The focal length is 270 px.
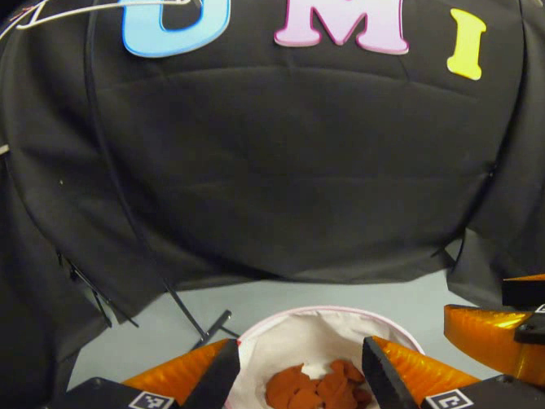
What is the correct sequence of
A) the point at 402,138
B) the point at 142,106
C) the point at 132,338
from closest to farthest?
the point at 142,106 → the point at 402,138 → the point at 132,338

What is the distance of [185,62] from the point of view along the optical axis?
1.684 ft

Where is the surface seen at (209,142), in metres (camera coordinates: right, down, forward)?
(-0.164, -0.182, 0.647)

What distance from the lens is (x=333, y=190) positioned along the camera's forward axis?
75.0 centimetres

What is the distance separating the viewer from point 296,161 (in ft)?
2.263

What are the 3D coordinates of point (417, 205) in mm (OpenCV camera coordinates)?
(502, -3, 806)

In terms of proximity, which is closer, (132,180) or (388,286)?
(132,180)

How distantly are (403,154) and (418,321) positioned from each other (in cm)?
79.8

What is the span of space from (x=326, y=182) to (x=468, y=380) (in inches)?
27.16

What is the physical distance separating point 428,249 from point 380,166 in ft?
1.854

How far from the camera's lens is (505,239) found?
0.734 m

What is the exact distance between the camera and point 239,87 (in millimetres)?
559

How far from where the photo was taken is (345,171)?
0.712 m

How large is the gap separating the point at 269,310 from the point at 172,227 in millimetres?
569

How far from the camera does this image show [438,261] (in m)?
1.025

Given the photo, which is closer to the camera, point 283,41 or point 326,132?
point 283,41

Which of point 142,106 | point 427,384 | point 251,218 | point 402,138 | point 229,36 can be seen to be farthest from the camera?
point 251,218

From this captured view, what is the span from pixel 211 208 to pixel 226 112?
33.5 centimetres

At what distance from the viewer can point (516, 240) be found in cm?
68.7

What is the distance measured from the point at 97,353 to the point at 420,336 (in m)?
1.576

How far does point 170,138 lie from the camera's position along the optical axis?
0.633 m

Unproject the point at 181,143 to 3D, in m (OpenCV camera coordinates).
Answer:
(-0.243, -0.184, 0.645)
